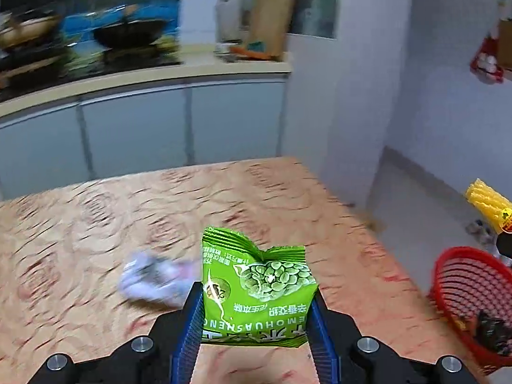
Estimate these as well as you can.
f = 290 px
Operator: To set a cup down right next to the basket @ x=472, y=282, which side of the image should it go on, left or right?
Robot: right
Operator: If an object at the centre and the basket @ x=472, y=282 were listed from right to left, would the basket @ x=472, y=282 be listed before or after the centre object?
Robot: before
